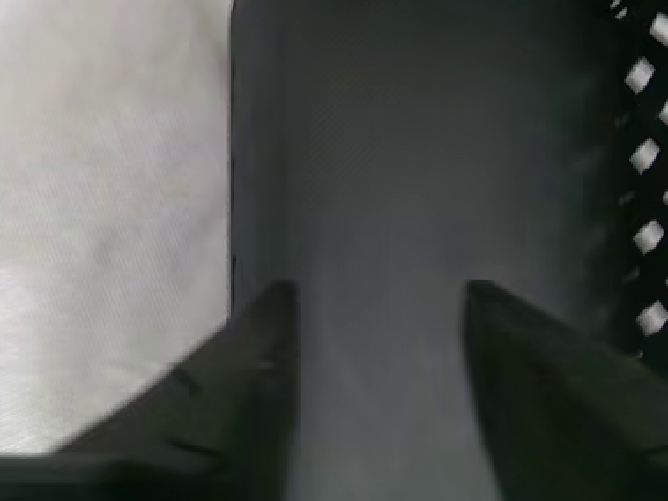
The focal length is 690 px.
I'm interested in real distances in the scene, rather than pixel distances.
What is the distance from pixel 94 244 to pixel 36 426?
0.167ft

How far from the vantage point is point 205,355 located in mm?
77

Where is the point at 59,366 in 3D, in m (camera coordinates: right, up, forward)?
(-0.075, -0.031, 0.186)

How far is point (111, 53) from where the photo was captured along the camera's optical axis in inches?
7.29

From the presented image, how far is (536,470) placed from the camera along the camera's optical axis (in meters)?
0.080

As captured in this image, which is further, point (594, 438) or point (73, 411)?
point (73, 411)

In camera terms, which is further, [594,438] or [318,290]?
[318,290]

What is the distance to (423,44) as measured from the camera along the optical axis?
8.15 inches

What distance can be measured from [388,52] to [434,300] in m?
0.076

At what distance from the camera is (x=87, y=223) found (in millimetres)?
186

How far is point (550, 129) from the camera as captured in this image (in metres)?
0.220

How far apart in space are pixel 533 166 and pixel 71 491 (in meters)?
0.204

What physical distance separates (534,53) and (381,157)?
0.063 meters

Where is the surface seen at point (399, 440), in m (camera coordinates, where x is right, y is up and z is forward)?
(0.019, -0.055, 0.206)

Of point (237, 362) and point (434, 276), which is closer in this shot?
point (237, 362)

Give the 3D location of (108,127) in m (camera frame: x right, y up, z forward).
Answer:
(-0.063, 0.034, 0.186)

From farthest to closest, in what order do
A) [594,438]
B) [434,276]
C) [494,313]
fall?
[434,276] > [494,313] > [594,438]

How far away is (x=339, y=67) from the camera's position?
0.653ft

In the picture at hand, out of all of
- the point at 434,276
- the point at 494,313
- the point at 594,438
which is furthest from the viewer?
the point at 434,276

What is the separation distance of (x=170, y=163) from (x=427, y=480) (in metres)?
0.119

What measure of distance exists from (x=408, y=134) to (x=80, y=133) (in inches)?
3.74

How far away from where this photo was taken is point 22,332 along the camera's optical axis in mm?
184

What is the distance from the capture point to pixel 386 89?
20.4cm
